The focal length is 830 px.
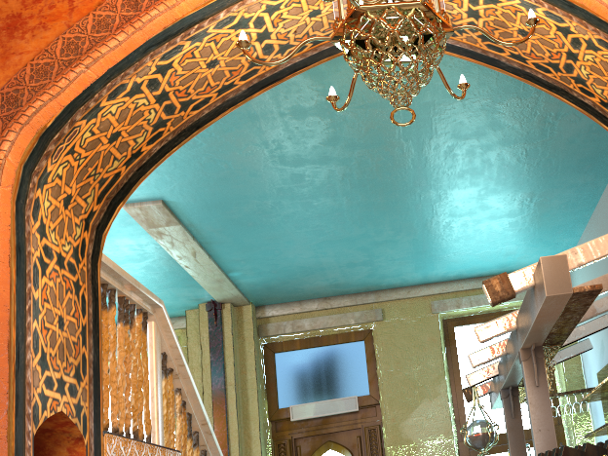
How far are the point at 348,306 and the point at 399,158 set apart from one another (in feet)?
15.2

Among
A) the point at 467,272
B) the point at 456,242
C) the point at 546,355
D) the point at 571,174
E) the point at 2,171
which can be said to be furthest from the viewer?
the point at 467,272

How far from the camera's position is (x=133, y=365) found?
6.42m

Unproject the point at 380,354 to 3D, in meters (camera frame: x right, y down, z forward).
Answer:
(1.07, 1.78, 11.94)

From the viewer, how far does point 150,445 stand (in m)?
6.09

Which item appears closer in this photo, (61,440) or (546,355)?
(61,440)

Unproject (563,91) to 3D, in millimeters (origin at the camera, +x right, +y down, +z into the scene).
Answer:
(1716, -959, 5540)

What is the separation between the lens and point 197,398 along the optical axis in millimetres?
7541

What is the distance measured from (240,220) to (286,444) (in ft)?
13.3

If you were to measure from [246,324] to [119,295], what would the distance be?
576 cm

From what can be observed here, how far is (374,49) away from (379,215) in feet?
19.4

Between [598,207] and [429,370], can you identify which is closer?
[598,207]

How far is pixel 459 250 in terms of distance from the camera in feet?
35.3

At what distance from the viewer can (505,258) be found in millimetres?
11268

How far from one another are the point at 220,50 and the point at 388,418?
744 centimetres

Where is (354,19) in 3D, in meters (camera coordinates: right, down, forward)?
(0.19, -0.85, 3.53)

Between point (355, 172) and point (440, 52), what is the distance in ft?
15.3

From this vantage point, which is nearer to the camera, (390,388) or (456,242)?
(456,242)

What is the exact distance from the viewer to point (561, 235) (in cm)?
1050

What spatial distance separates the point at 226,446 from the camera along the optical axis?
11.2 meters

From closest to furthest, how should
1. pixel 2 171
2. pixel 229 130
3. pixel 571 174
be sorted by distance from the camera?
pixel 2 171
pixel 229 130
pixel 571 174

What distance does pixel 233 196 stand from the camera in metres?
8.58

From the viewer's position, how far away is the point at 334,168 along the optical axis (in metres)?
8.08
